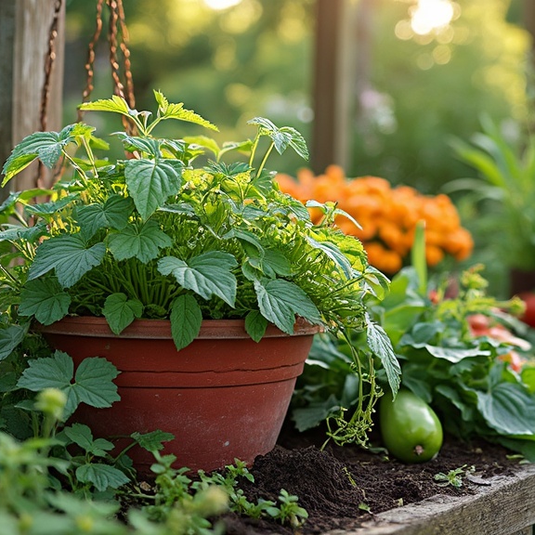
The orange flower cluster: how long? The estimated length of the orange flower cluster is 0.36 m.
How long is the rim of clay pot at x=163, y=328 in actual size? The true length of the rim of clay pot at x=163, y=328, not its pixel size, is 0.28 m.
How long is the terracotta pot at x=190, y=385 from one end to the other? The true length of the terracotta pot at x=190, y=385, not its pixel size, is 0.26 m.
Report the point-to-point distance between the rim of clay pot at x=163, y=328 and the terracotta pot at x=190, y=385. Measured point to point, the rim of clay pot at x=163, y=328 and the terracotta pot at x=190, y=385 are 0.07 m apart.
